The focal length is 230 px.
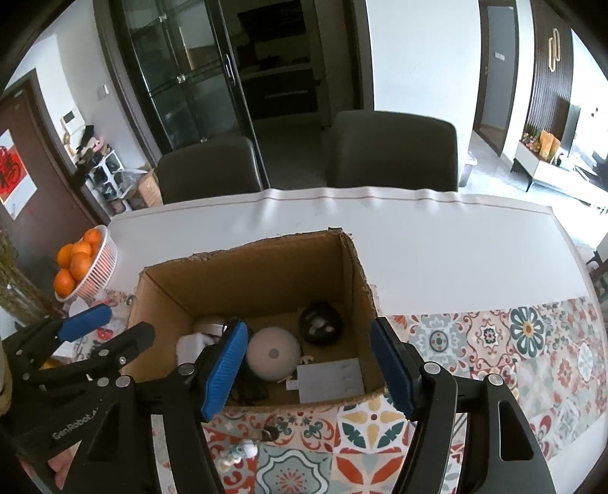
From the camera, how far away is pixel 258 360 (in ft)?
0.85

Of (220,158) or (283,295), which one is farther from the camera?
(220,158)

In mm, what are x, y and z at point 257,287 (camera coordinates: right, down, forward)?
(-58, 30, 267)

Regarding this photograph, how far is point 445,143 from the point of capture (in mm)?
508

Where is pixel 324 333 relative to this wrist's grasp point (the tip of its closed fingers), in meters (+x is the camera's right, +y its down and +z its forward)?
(0.019, 0.050, 0.145)

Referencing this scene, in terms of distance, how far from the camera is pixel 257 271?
9.56 inches

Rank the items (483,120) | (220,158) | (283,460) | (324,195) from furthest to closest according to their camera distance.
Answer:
(483,120) → (220,158) → (324,195) → (283,460)

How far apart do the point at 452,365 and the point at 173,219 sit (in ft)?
2.21

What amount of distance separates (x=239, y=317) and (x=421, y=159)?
1.970 feet

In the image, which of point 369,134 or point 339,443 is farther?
point 369,134

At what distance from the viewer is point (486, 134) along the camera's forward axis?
2186mm

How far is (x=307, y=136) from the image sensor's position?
2.31 m

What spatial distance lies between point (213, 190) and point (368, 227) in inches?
16.82

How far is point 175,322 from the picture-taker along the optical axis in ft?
0.88

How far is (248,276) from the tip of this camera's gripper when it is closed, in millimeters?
137

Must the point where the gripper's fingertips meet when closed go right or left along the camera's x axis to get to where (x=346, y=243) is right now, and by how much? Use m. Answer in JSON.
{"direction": "right", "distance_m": 0.034}

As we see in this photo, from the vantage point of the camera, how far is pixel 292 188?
173.9 centimetres

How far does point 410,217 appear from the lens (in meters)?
0.42

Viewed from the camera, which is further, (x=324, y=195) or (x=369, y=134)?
(x=369, y=134)

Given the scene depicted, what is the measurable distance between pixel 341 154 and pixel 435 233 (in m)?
0.36

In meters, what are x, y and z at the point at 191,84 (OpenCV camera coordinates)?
(-0.720, -1.102, 1.010)

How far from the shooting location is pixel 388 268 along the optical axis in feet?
1.19

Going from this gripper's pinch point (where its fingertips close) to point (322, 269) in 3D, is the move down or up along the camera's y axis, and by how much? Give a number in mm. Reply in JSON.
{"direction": "up", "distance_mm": 28}

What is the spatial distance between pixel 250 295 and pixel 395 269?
0.23 meters

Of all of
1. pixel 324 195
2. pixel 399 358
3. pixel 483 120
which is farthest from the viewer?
pixel 483 120

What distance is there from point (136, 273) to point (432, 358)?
606 millimetres

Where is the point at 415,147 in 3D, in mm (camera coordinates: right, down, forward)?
(299, -317, 544)
